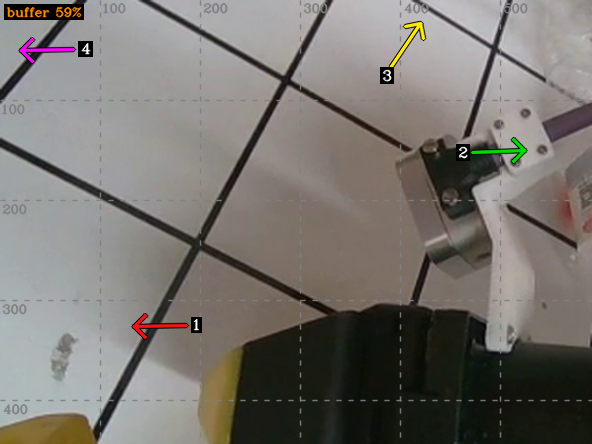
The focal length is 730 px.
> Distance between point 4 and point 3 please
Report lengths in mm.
213
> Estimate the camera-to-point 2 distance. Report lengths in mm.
220
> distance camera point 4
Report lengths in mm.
326
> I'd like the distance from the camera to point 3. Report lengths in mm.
413
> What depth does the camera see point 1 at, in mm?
295
